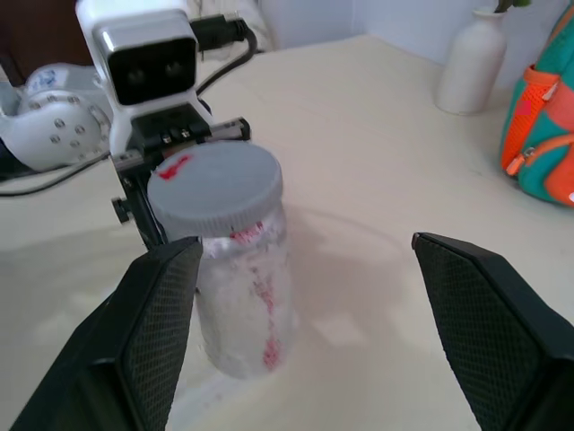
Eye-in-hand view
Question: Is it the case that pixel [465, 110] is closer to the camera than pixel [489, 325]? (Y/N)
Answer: N

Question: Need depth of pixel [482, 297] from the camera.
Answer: Around 2.8 in

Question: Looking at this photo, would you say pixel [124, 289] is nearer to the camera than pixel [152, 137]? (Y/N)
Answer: Y

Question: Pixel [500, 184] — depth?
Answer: Around 16.3 in

